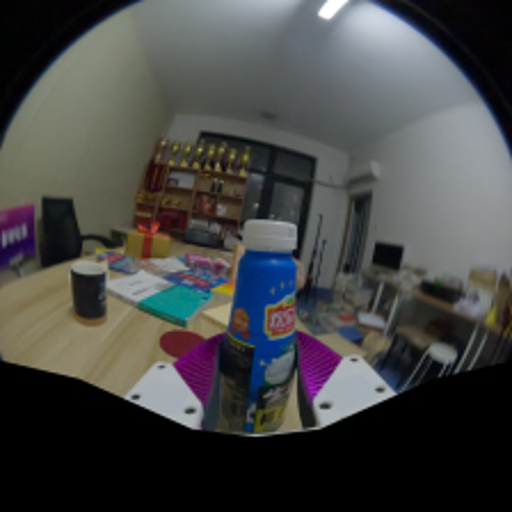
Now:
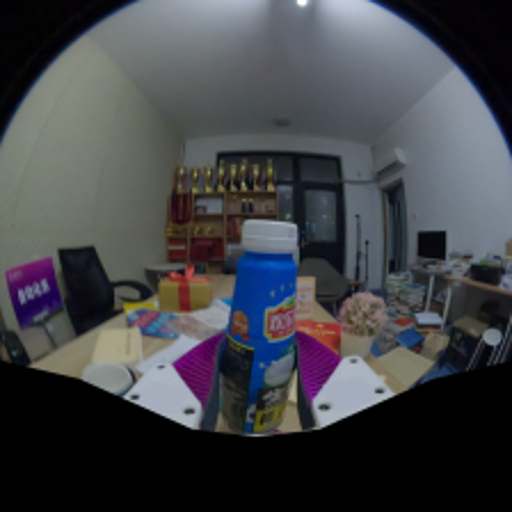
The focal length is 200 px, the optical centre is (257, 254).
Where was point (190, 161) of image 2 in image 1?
[174, 134]
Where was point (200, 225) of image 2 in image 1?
[169, 196]
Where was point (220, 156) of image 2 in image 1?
[202, 135]
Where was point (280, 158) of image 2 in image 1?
[258, 148]
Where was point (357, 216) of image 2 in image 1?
[321, 215]
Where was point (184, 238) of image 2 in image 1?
[151, 207]
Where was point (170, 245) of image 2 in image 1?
[137, 211]
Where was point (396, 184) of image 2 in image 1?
[365, 194]
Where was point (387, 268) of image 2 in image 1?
[341, 269]
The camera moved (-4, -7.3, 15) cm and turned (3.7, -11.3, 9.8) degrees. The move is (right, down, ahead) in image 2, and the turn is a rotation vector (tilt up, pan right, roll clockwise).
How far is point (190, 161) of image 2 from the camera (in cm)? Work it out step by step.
Same point in image 1: (174, 134)
Lens distortion: too large to triangulate
Depth by eye ≈ 327.8 cm
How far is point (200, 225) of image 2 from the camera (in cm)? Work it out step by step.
Same point in image 1: (169, 196)
Lens distortion: too large to triangulate
Depth by eye ≈ 317.8 cm
